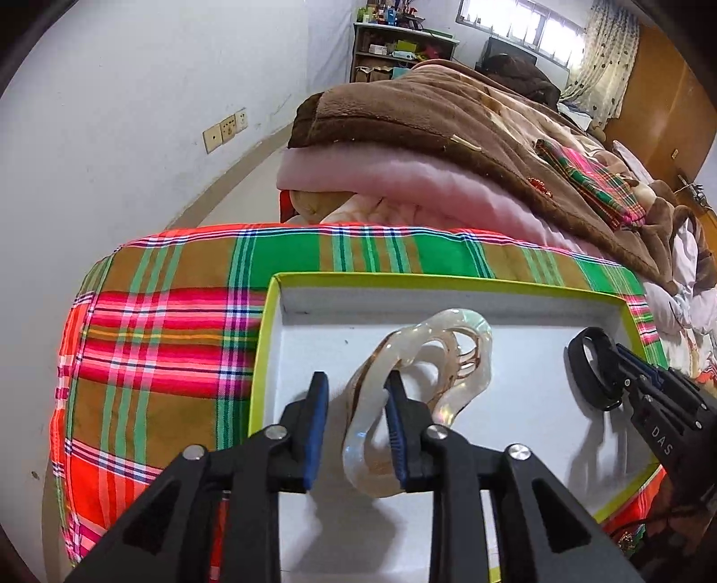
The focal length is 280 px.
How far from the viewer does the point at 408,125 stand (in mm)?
271

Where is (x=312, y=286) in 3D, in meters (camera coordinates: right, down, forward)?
(-0.021, -0.011, 0.136)

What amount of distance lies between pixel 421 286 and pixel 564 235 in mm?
331

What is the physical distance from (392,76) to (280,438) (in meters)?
2.228

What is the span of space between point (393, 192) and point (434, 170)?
0.055 meters

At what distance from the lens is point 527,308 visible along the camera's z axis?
156mm

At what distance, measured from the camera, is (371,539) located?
96mm

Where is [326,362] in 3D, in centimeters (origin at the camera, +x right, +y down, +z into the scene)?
(-1.5, 2.8, 14.2)

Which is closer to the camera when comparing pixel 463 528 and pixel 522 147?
pixel 463 528

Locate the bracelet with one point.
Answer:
(587,372)

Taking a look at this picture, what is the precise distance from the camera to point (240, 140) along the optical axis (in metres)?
0.892

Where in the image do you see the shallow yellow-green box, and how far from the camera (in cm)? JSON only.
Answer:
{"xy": [263, 359], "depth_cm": 11.1}

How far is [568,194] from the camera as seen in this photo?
365mm

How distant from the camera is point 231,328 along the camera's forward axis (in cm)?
14.4

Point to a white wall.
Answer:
[135,112]

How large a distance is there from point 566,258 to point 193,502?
307 millimetres

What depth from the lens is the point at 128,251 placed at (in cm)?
16.2

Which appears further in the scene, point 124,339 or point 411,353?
point 124,339

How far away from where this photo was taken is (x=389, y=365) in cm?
10.1

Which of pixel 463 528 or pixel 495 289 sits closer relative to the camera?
pixel 463 528
